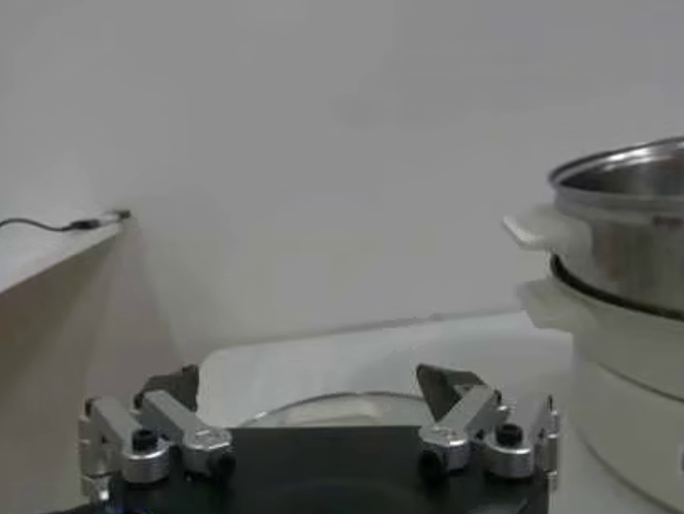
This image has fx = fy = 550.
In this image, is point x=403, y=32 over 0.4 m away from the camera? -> Yep
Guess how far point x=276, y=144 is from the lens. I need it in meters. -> It's roughly 0.730 m from the lens.
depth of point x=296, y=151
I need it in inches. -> 28.8 in from the camera.
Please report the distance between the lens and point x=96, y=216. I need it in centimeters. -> It's 75.7 cm away.
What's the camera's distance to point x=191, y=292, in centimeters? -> The camera is 77.9 cm from point x=191, y=292.
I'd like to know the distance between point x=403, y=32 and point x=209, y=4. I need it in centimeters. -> Around 25.3 cm, point to point.
